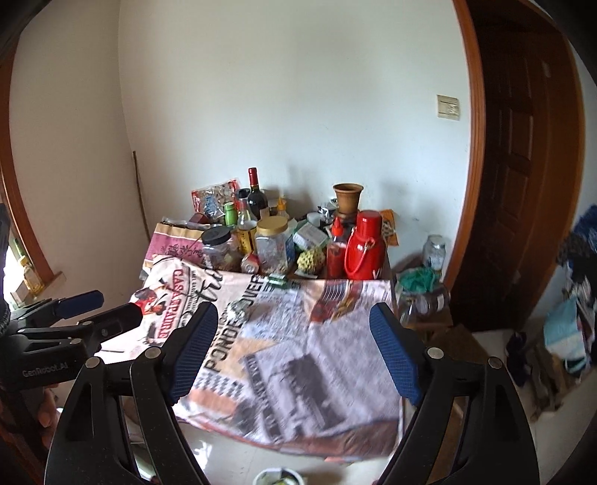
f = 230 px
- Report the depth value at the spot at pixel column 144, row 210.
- About 108.2 cm
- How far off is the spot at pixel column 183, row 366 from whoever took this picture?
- About 7.2 cm
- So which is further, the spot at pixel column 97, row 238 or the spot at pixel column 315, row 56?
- The spot at pixel column 97, row 238
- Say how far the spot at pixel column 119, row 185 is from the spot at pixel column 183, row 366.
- About 121.8 cm
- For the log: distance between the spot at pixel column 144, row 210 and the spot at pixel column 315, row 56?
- About 112.2 cm
